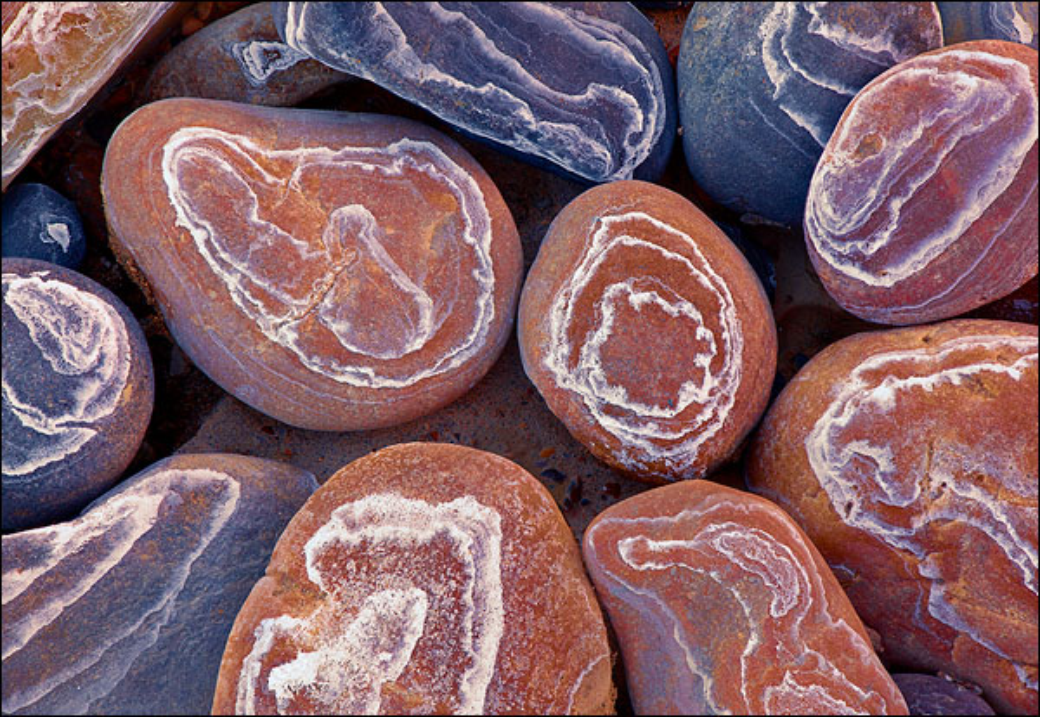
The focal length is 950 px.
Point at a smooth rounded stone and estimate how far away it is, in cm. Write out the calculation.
Location: (318, 255)
Opposite edges: (106, 165), (508, 335)
Size in the image = √((508 − 106)² + (335 − 165)²) = 436 px
Actual size ≈ 20.0 cm
Depth = focal length × actual size / size in the image = 950 × 20.0 / 436 = 43.6 cm
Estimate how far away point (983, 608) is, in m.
0.399
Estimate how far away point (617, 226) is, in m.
0.427
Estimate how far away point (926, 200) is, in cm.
40.6
